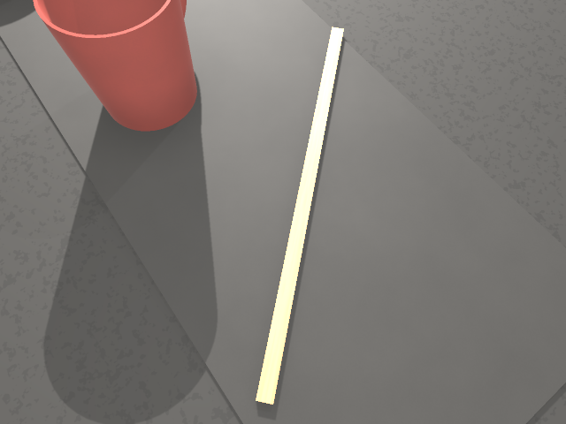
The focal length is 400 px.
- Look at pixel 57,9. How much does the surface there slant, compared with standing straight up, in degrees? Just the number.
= 2
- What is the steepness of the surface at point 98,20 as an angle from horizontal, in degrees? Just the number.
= 87
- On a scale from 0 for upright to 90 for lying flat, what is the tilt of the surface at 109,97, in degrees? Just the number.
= 3
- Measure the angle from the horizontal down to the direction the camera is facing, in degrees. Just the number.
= 67
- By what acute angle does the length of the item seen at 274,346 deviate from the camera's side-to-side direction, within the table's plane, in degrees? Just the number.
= 79
